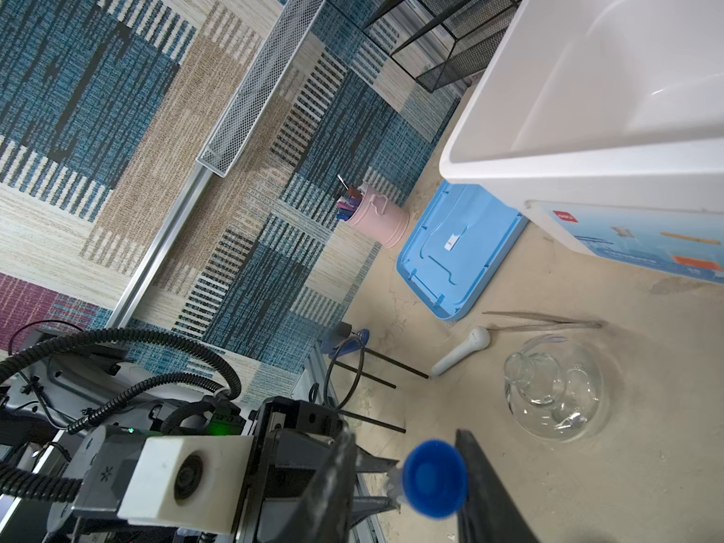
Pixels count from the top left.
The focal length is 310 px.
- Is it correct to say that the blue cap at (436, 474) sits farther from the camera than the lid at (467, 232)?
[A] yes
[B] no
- B
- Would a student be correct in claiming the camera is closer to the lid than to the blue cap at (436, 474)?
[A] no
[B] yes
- A
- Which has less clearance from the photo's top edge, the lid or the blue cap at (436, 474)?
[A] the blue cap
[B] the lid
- B
